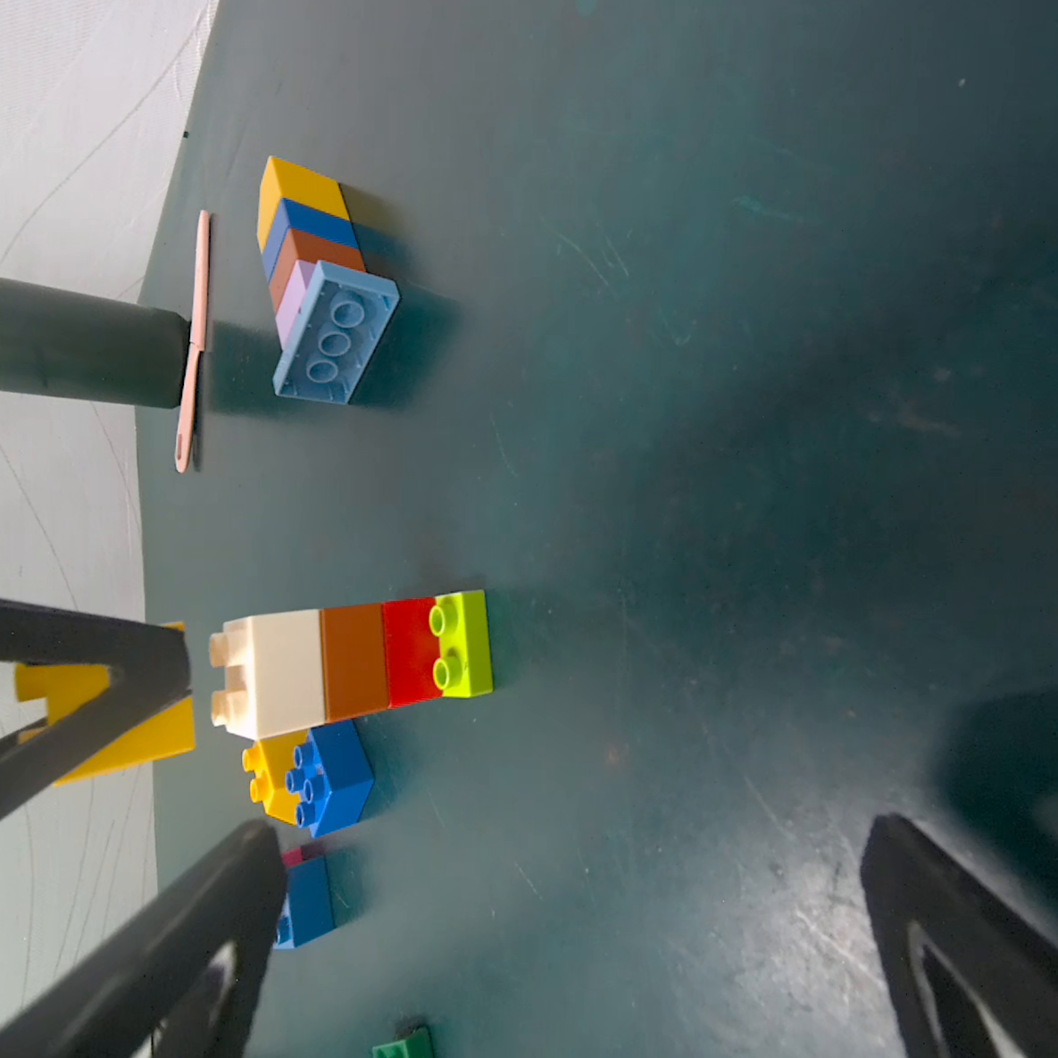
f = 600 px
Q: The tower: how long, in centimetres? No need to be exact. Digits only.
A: 8
